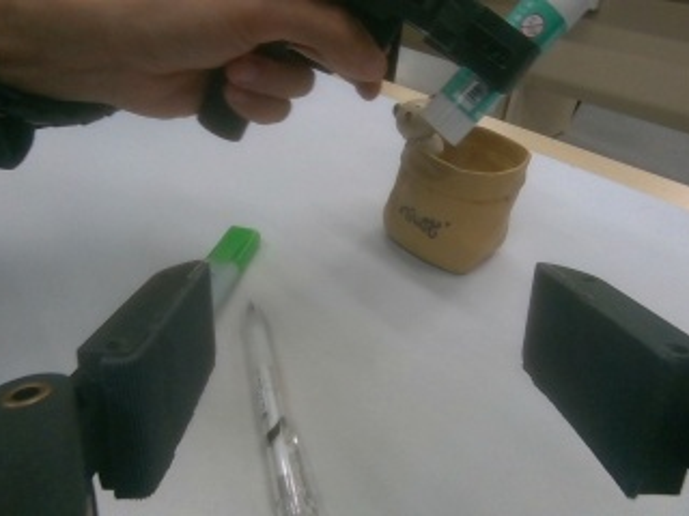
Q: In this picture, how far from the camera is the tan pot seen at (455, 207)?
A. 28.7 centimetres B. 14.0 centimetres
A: A
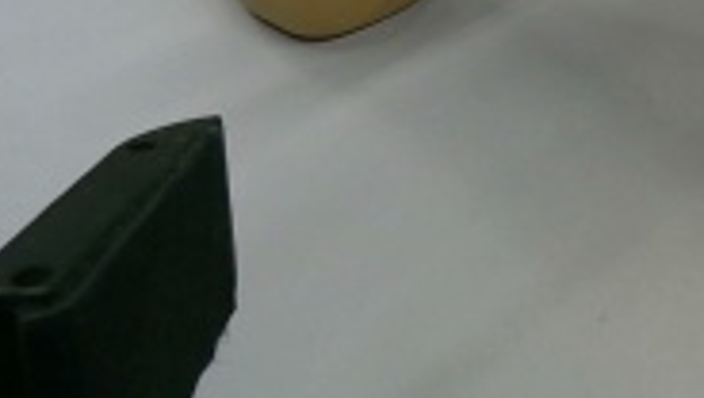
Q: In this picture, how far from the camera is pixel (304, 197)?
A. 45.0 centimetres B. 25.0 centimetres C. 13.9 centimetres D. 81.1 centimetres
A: B
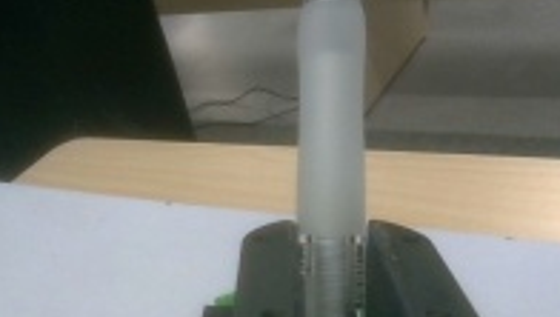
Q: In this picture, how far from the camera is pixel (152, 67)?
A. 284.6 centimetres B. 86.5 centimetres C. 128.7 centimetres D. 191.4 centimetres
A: C
